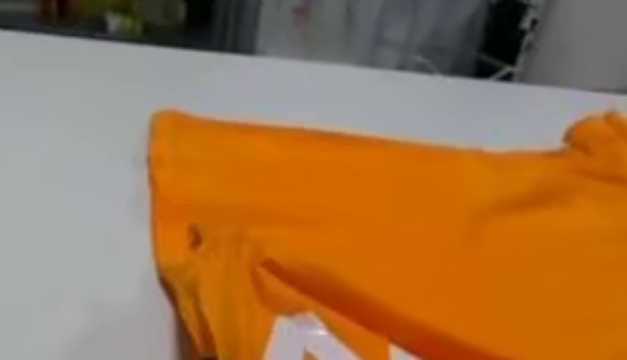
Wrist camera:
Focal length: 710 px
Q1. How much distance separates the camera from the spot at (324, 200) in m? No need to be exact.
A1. around 0.42m

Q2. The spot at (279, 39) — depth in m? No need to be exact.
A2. around 1.73m

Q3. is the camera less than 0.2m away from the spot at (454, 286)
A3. no

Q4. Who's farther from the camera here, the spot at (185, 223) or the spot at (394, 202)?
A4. the spot at (394, 202)

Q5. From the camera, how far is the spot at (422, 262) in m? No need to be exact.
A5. around 0.38m

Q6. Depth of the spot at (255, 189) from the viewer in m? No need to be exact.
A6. around 0.42m

